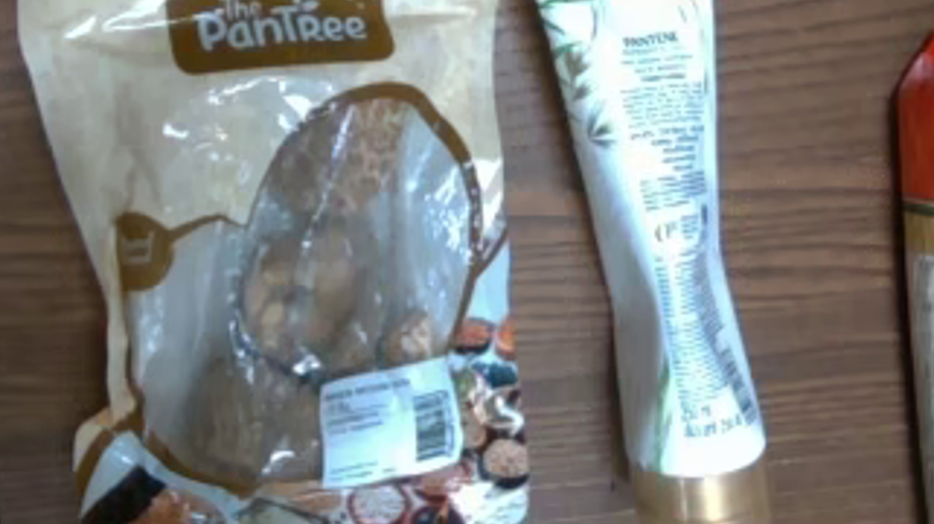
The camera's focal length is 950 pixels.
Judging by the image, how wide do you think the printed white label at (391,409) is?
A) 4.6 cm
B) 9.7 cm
A

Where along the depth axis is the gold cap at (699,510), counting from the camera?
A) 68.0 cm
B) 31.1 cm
B

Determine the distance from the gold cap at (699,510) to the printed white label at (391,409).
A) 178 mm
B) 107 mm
B

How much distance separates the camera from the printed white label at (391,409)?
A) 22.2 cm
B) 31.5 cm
B

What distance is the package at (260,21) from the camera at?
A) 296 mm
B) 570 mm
A

